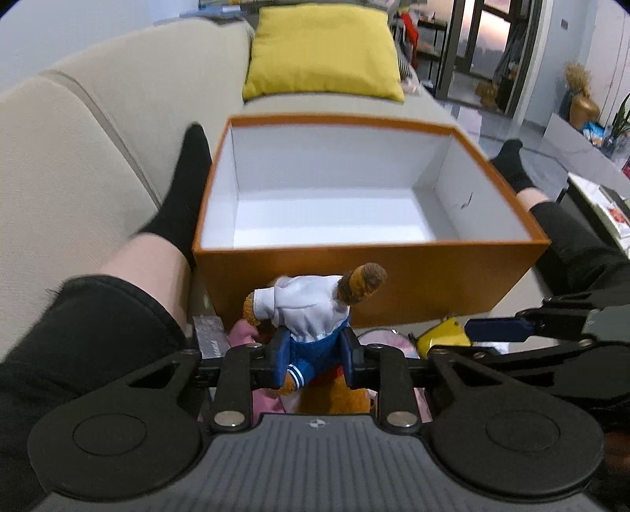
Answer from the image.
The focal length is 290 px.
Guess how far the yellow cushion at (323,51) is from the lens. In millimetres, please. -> Estimated at 673 mm.
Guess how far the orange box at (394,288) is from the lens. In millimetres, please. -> Estimated at 225 mm.
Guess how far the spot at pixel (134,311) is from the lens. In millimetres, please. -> Estimated at 186 mm.
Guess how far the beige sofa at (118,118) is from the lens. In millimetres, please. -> Estimated at 284 mm.
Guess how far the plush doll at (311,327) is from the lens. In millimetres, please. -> Estimated at 135 mm.
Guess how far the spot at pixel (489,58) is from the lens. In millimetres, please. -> Estimated at 2509 mm.
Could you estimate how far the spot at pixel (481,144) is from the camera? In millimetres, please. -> Estimated at 1645 mm.
